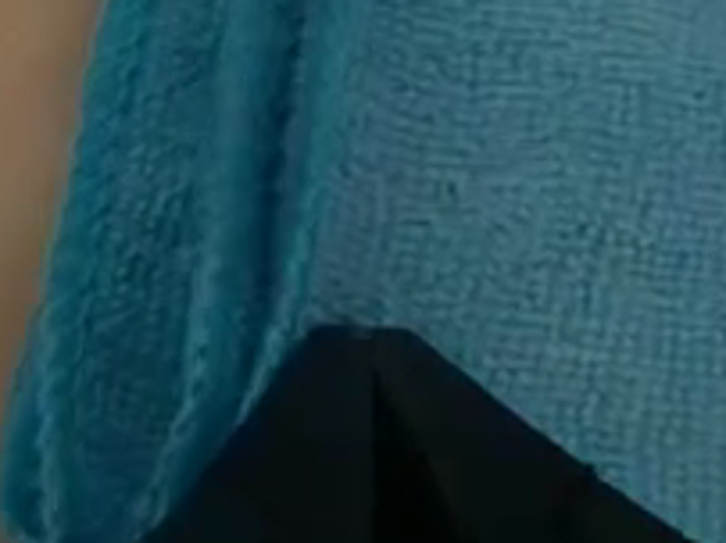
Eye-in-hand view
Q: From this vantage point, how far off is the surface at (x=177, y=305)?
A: 4.2 inches
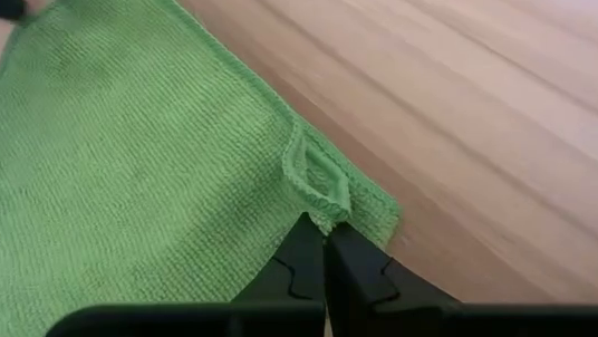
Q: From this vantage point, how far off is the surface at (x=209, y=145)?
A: 5.7 inches
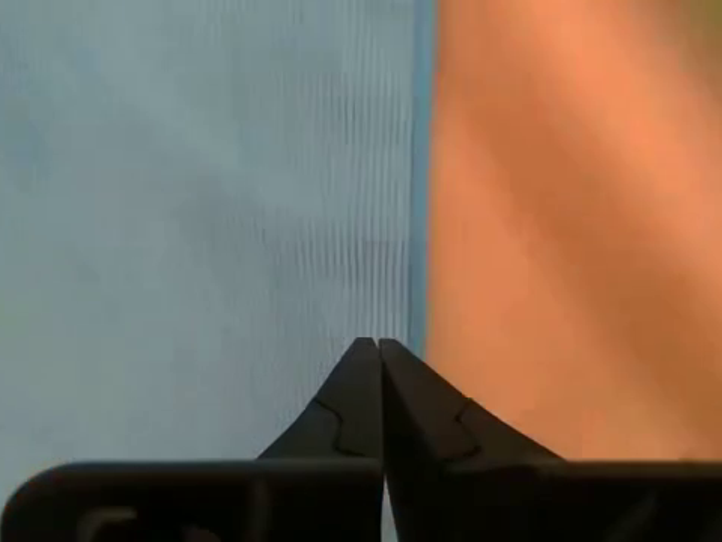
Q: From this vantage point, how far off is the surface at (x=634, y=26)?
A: 5.7 inches
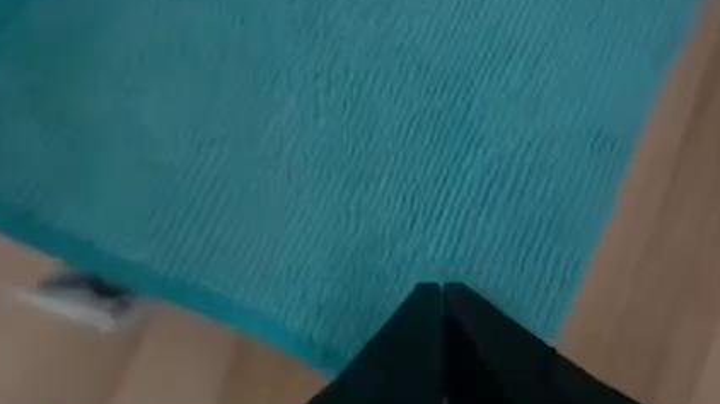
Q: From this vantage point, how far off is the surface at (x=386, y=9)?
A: 5.0 inches
